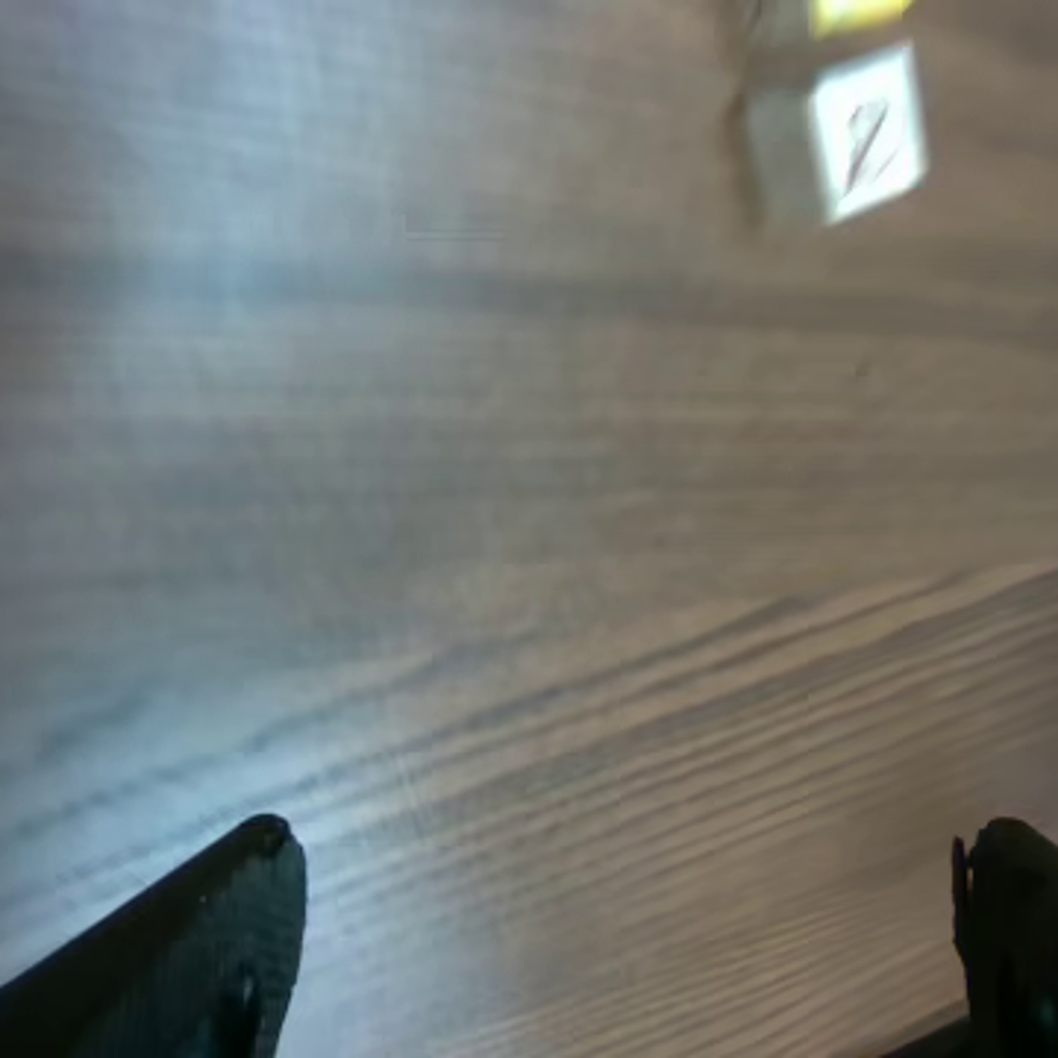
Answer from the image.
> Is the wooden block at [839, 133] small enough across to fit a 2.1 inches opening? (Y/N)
Y
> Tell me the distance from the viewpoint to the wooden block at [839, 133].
8.6 inches
